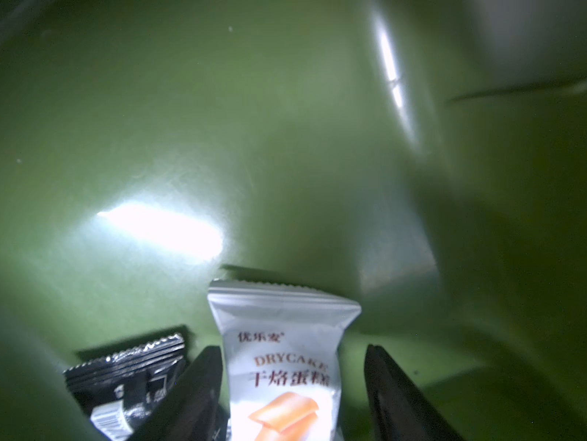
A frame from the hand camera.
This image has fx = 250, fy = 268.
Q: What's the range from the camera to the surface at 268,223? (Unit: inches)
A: 3.6
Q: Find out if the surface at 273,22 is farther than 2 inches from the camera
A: yes
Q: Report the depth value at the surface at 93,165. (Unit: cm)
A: 8.4
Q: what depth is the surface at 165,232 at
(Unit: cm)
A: 9.3
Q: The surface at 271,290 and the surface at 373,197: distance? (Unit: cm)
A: 4.9
